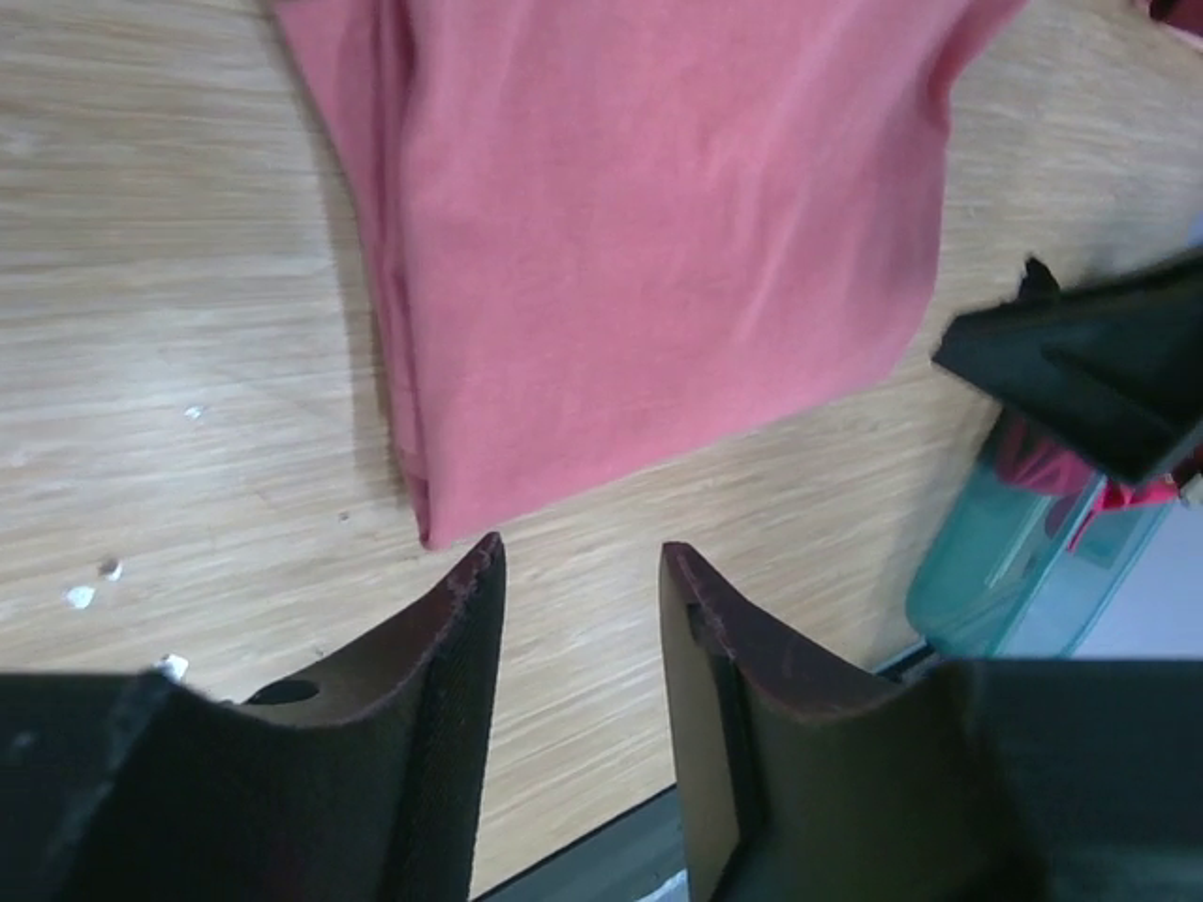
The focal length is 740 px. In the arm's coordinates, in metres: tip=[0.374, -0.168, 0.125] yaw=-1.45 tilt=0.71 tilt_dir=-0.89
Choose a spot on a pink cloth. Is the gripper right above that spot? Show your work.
Pink cloth: pixel (649, 217)
Spot straight below the gripper: (402, 391)
Offset right in the picture ≈ 0.082 m
Offset up in the picture ≈ 0.041 m
Picture right, in the arm's axes = (cos(yaw), sin(yaw)) = (cos(-1.45), sin(-1.45)) = (0.121, -0.993)
Picture up, in the arm's axes = (-sin(yaw), cos(yaw)) = (0.993, 0.121)
Move = offset right × picture right + offset up × picture up = 0.082 × (0.121, -0.993) + 0.041 × (0.993, 0.121) = (0.051, -0.076) m
New position = tip + move = (0.374, -0.168) + (0.051, -0.076) = (0.425, -0.244) m
Distance to move = √(0.051² + (-0.076)²) = 0.092 m
Lined up (within 0.02 m)? 0.092 ≥ 0.02, so no
